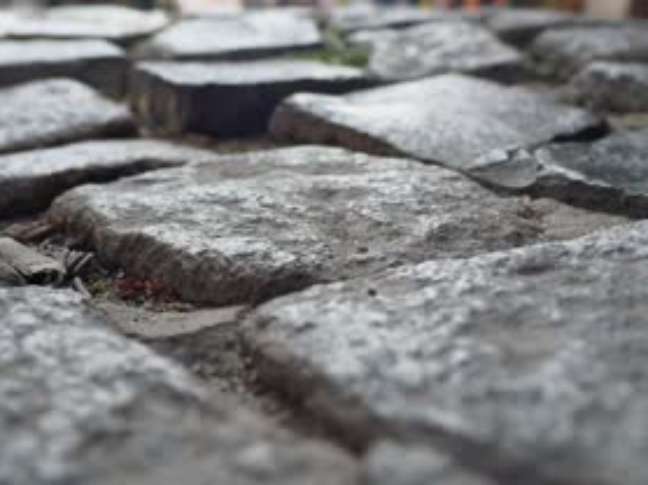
Prompt: What is the maximum extent of the large flat paving stone at column 297, row 222? Give it in mm.
Response: About 180 millimeters.

Prompt: Range to the large flat paving stone at column 297, row 222? Give it in mm.
Response: About 442 millimeters.

